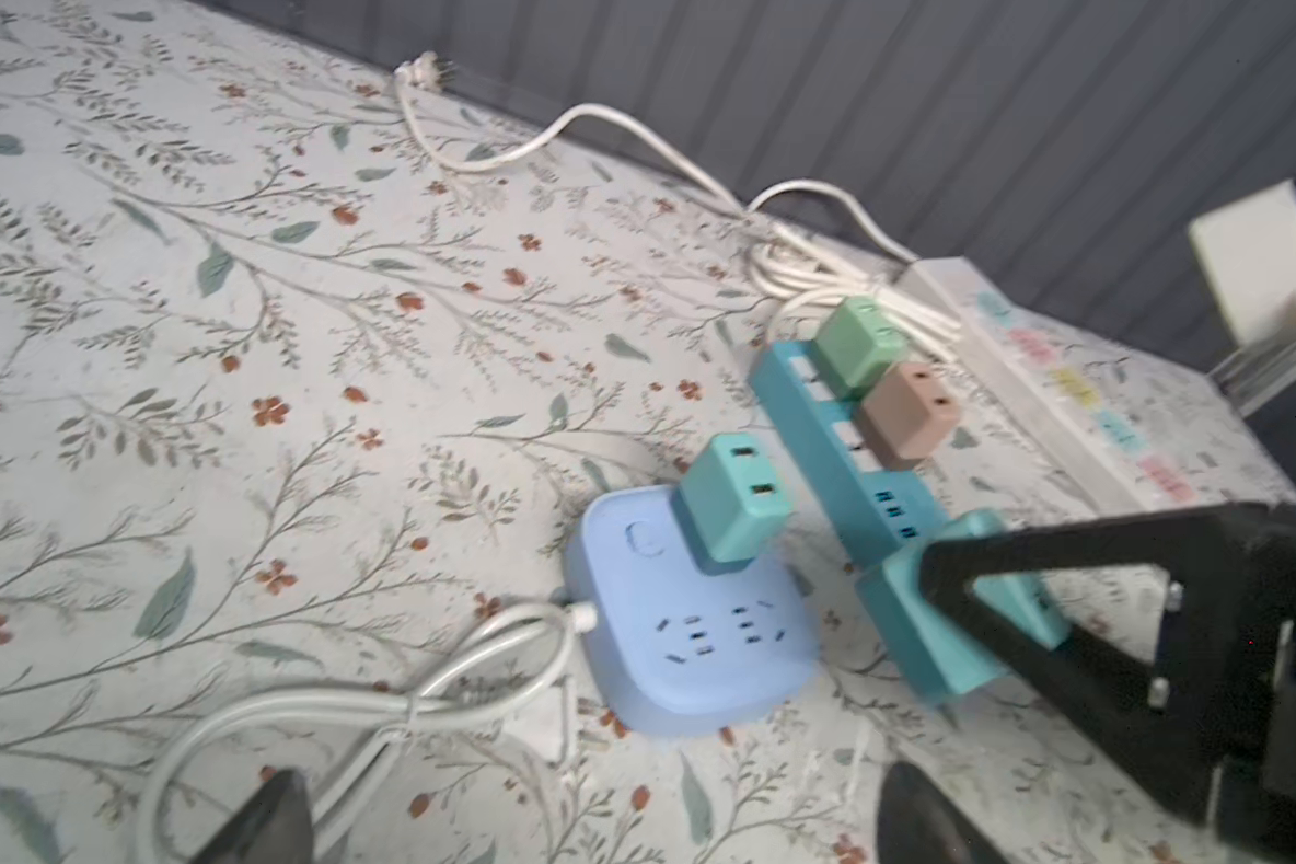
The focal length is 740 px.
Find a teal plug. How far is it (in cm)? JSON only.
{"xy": [735, 499], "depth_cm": 29.8}
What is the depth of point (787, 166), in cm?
66.6
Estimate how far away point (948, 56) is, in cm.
59.8
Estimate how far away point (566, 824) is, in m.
0.267
